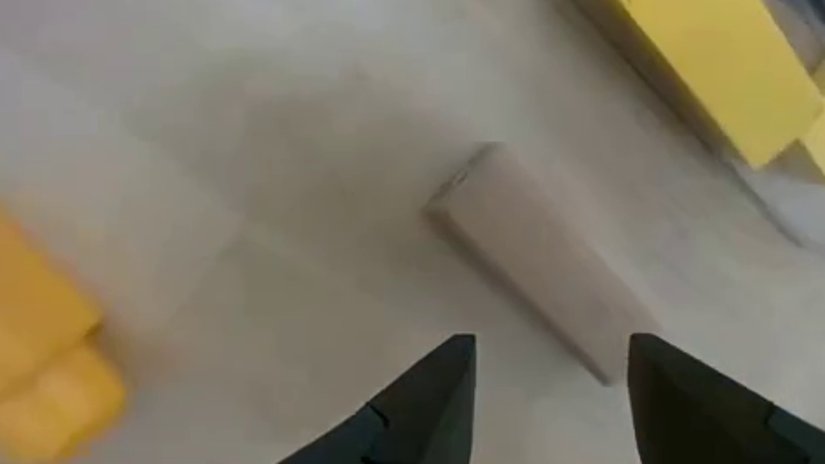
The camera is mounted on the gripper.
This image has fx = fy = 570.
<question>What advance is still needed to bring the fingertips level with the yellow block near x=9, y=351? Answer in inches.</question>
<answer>0.3 inches.</answer>
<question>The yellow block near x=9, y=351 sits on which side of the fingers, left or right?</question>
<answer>Left.</answer>
